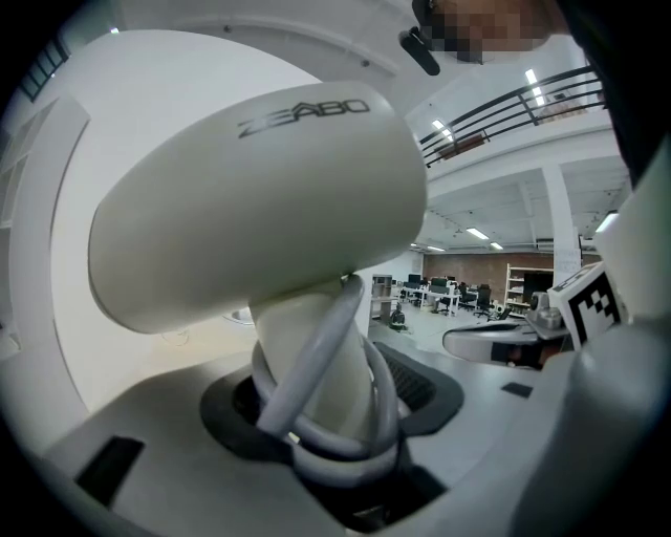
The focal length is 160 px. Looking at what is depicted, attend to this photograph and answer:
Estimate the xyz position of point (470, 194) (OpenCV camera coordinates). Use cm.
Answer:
(208.5, -110.7, 182.8)

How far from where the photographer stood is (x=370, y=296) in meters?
0.70

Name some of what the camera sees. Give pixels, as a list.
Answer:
- grey cord (316,366)

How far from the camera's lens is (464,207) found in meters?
2.48

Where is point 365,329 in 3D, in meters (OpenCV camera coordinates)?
(0.148, 0.291, 0.693)

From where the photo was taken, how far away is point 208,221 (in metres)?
0.04

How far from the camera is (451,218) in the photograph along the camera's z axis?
125.36 inches

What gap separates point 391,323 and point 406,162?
13.216ft

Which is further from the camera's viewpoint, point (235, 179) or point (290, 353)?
point (290, 353)

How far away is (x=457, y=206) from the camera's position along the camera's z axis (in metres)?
2.48

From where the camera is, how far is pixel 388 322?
3.71m

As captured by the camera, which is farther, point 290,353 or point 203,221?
point 290,353

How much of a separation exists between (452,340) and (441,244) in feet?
18.61

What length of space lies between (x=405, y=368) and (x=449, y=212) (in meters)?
4.05

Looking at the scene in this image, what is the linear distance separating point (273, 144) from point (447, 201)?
3237mm

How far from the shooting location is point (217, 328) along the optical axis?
0.42m

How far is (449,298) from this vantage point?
4333 millimetres
